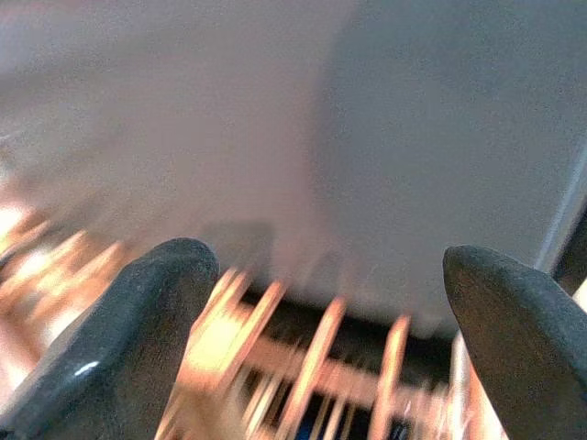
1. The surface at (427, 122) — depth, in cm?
17.2 cm, roughly.
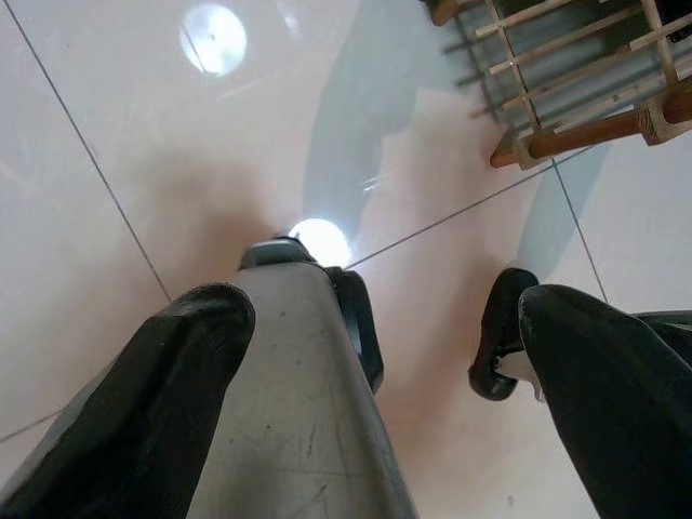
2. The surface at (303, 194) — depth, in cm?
61.1 cm, roughly.
